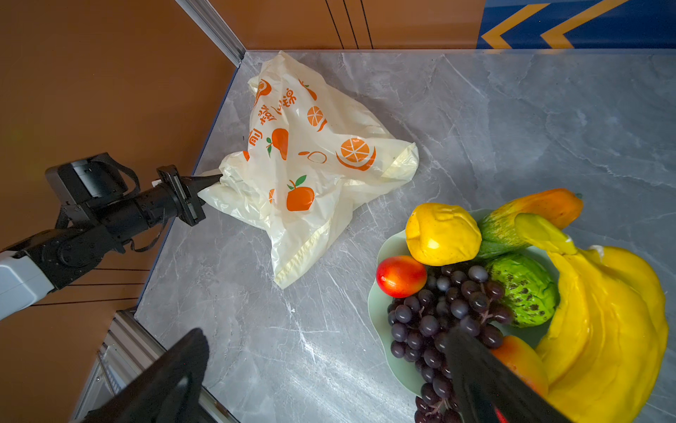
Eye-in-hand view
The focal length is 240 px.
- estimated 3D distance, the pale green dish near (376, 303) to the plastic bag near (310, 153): 8.9 inches
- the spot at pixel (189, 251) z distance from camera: 22.0 inches
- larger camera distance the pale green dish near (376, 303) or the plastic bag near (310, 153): the plastic bag
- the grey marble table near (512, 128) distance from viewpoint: 14.3 inches
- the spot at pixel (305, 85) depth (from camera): 15.8 inches
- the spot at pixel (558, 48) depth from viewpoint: 15.2 inches
